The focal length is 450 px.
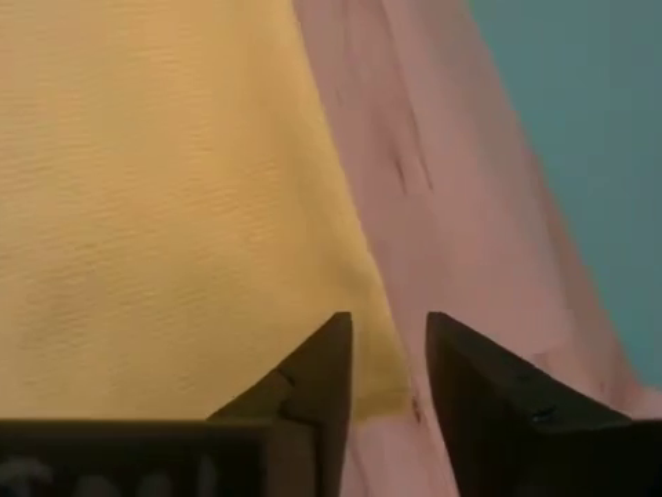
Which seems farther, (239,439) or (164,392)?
(164,392)

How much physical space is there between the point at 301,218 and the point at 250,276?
0.081 ft

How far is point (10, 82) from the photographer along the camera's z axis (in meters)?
0.13

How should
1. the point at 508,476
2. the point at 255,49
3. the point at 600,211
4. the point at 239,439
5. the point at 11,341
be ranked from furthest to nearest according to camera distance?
the point at 600,211 → the point at 255,49 → the point at 11,341 → the point at 508,476 → the point at 239,439

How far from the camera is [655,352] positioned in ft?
0.60

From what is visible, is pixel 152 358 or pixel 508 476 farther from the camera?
pixel 152 358

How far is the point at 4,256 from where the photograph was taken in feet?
0.40

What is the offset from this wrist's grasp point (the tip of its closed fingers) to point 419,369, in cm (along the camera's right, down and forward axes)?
(1.6, 2.3, 4.5)

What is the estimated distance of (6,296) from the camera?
12.2 cm

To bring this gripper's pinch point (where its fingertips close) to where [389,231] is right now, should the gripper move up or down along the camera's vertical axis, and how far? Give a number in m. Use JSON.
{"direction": "up", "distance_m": 0.025}

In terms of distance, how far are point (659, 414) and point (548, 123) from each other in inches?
5.15

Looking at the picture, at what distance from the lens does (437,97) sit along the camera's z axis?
0.16m

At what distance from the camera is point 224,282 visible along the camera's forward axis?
0.14 metres

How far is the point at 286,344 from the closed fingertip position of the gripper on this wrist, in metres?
0.04

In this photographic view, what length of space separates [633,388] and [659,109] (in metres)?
0.12

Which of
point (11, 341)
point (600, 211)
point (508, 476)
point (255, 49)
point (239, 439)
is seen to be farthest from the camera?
point (600, 211)

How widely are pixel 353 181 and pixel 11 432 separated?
0.412 ft

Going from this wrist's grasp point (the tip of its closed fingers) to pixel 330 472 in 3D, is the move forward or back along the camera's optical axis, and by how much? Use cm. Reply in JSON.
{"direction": "back", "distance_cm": 4.0}

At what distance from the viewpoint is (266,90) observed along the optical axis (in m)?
0.14

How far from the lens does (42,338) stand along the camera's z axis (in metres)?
0.12

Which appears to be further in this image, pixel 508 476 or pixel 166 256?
pixel 166 256

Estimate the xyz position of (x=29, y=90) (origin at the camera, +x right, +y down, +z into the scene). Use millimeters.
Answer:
(-84, -44, 127)

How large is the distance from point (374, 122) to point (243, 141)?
0.149 feet

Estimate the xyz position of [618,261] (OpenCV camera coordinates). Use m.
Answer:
(0.119, 0.005, 0.180)

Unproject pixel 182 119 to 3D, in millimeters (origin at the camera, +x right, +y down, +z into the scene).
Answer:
(-45, -39, 138)

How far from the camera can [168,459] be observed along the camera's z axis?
0.04 m
